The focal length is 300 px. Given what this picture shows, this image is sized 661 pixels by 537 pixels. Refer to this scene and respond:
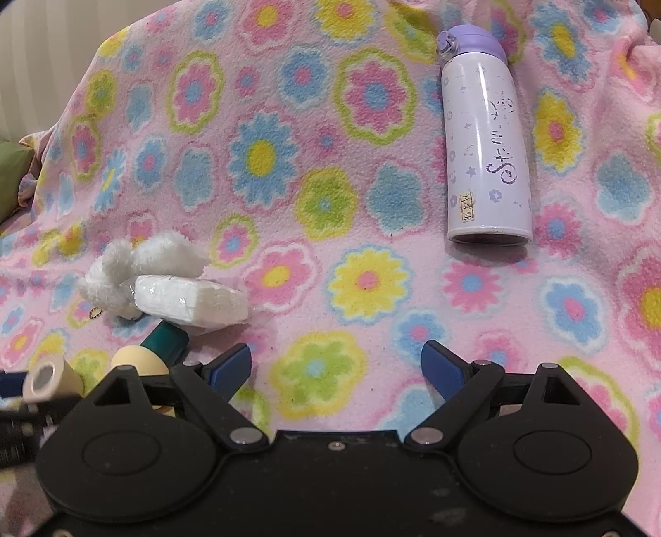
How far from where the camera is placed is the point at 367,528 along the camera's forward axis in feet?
0.112

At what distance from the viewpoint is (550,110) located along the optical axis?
0.584 feet

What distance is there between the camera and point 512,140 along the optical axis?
0.177 m

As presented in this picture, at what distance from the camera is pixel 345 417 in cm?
13.1

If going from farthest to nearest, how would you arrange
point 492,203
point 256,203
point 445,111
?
point 256,203, point 445,111, point 492,203

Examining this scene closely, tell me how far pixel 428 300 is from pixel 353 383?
72 mm

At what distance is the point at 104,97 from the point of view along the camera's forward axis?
0.231 metres

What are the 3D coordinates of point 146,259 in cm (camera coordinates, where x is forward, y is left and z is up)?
(16.8, 12.2, 0.8)

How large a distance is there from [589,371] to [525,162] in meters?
0.144

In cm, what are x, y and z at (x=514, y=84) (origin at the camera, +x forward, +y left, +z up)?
(19.5, -14.9, 15.9)

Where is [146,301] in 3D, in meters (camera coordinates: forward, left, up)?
(0.156, 0.113, -0.017)

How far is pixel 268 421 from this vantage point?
13.2 cm

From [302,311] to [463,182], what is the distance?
13.6cm

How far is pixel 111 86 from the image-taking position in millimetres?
227

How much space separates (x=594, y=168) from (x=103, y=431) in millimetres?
282

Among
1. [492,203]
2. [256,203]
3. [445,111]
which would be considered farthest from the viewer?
[256,203]

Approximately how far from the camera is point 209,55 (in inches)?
8.51

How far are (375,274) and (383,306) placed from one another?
3.0cm

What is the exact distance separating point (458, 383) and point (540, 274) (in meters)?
0.126

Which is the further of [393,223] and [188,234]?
[188,234]

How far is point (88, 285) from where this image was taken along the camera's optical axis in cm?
17.2

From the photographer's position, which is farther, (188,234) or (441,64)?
(188,234)
